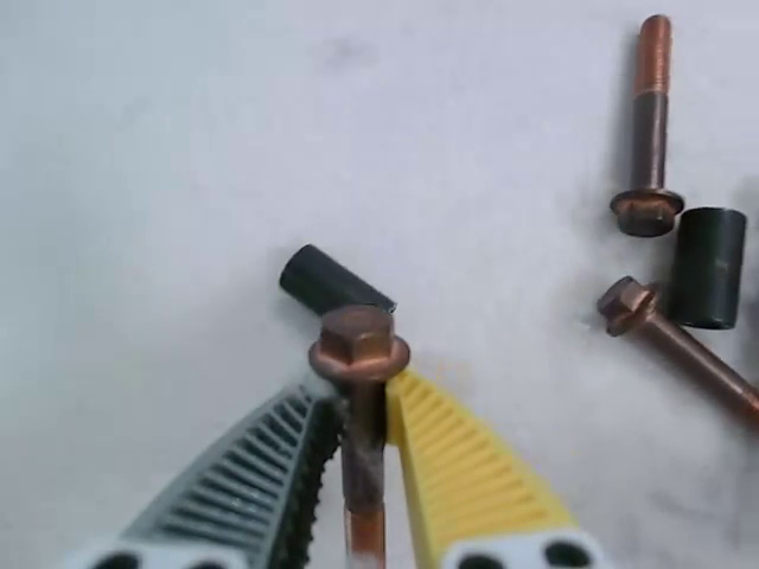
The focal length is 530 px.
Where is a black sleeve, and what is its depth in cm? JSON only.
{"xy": [333, 282], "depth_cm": 17.2}
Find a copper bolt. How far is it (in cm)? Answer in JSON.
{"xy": [359, 345], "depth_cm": 10.8}
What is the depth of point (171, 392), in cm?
18.5
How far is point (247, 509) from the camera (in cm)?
8.4
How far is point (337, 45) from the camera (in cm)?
20.6
